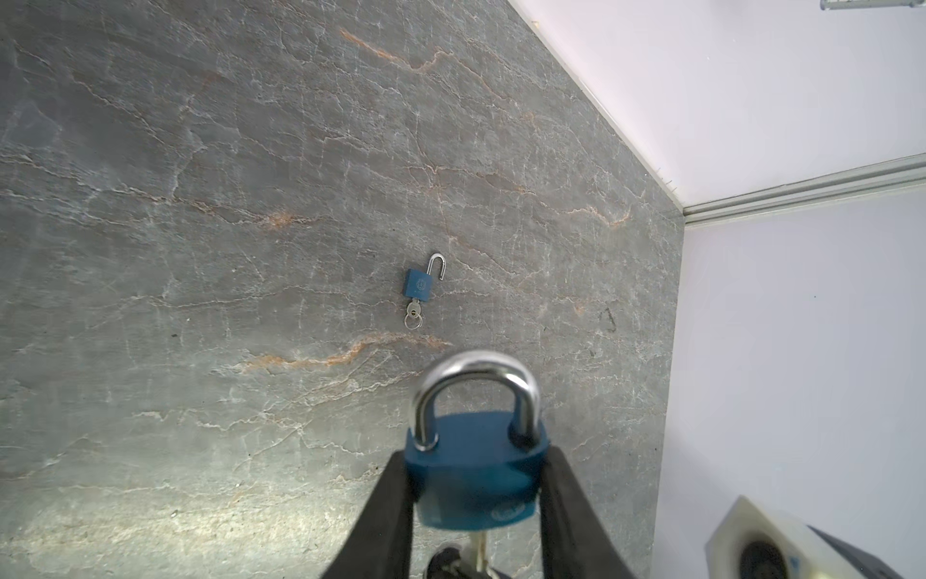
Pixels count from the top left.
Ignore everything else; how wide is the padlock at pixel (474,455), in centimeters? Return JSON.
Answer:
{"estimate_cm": 3.6}
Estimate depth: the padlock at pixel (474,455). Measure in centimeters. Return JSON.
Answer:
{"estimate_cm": 8.2}
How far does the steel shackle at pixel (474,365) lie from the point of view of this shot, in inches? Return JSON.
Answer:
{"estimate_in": 3.0}
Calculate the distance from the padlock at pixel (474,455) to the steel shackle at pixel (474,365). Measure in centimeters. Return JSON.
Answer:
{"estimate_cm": 2.4}
